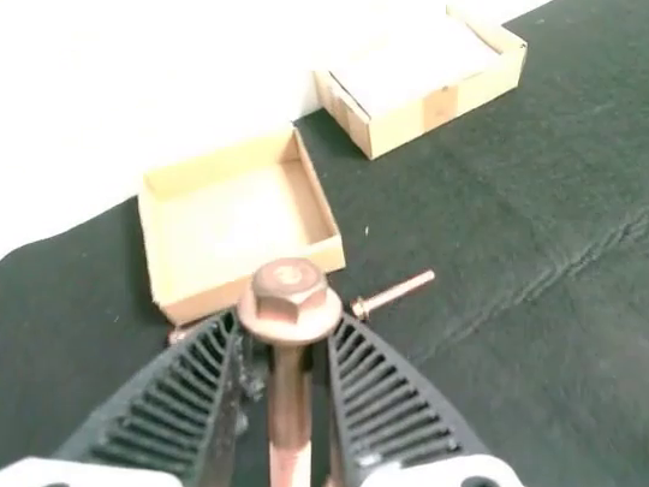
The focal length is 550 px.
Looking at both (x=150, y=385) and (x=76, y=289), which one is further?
(x=76, y=289)

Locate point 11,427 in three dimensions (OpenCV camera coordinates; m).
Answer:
(-0.238, 0.140, 0.417)

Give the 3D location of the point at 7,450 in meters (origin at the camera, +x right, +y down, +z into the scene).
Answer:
(-0.235, 0.153, 0.406)

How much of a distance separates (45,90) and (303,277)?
1.364ft

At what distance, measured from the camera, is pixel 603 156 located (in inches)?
20.00

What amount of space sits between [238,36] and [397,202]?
0.711 ft

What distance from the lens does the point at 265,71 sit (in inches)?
21.77

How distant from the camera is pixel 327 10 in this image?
542 millimetres

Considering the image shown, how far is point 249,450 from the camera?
15.04 inches

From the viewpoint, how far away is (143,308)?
46.7 cm

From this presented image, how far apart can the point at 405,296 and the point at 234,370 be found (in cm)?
34.8

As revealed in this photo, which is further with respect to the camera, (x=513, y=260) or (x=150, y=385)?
(x=513, y=260)

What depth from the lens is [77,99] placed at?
0.463 meters

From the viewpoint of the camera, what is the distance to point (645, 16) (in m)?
0.624

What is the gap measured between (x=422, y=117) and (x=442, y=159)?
0.152 ft

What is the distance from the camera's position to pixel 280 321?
0.115 m

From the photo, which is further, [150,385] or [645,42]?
[645,42]
